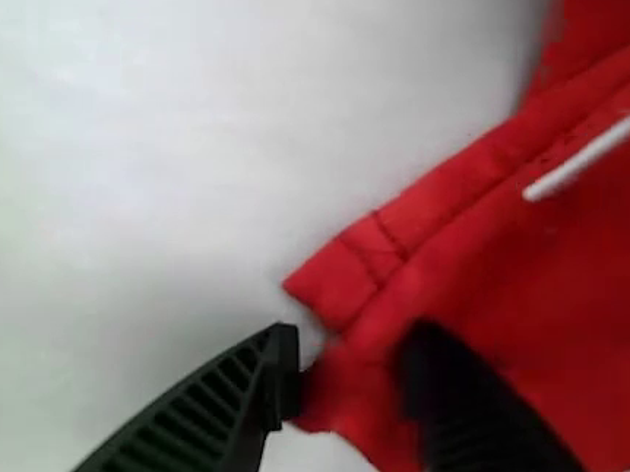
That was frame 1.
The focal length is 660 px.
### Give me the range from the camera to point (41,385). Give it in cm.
Approx. 13.6 centimeters

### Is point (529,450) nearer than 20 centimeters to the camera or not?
Yes

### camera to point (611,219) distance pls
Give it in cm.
Approx. 12.3 centimeters

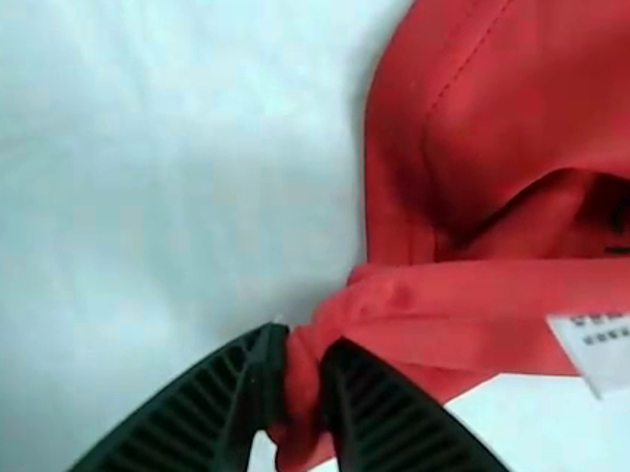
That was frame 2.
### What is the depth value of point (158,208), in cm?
Approx. 16.3 centimeters

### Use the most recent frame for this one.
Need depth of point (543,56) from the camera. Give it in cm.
Approx. 13.9 centimeters

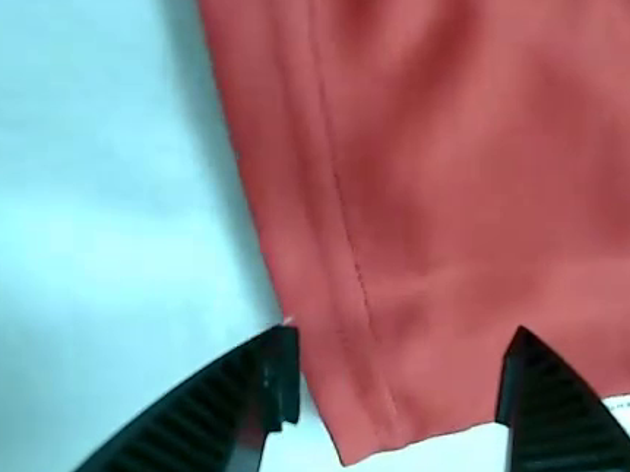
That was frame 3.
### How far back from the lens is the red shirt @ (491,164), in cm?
Approx. 13.3 centimeters

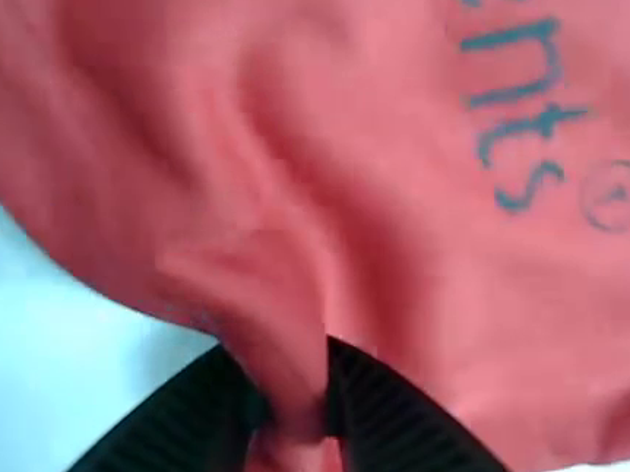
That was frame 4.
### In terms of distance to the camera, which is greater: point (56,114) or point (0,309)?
Point (0,309)

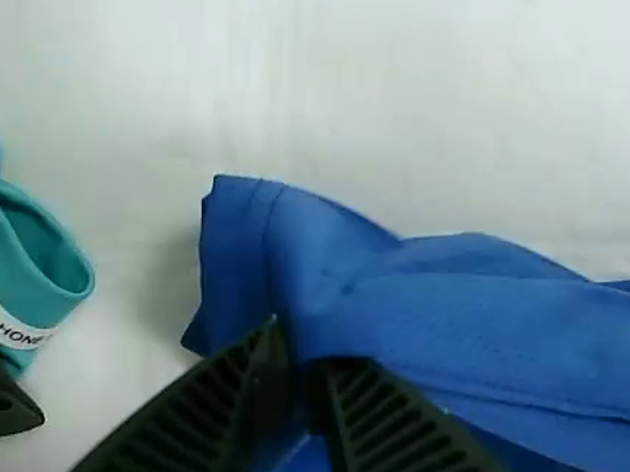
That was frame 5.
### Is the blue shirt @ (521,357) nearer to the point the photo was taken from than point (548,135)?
Yes

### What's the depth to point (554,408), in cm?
Approx. 15.2 centimeters

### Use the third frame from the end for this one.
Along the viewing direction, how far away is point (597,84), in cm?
Approx. 12.4 centimeters

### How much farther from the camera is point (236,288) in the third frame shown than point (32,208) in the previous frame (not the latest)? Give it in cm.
3.0 centimeters

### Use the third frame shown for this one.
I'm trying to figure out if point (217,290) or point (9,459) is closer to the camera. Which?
Point (217,290)

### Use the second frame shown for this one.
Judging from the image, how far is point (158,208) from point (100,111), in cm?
Approx. 2.6 centimeters

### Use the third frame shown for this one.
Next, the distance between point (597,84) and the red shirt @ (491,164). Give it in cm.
Approx. 2.4 centimeters

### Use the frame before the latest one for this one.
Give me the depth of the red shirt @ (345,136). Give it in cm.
Approx. 10.9 centimeters

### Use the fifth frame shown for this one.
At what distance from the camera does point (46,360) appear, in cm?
Approx. 21.2 centimeters

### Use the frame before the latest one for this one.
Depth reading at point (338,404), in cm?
Approx. 11.0 centimeters

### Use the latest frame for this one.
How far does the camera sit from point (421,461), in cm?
Approx. 9.3 centimeters

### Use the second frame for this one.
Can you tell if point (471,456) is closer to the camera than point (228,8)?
Yes

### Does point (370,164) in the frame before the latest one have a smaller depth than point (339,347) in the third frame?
Yes

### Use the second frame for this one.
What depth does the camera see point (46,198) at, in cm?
Approx. 16.3 centimeters

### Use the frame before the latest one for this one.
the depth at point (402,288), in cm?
Approx. 12.8 centimeters

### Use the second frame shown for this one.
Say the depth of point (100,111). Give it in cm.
Approx. 15.5 centimeters

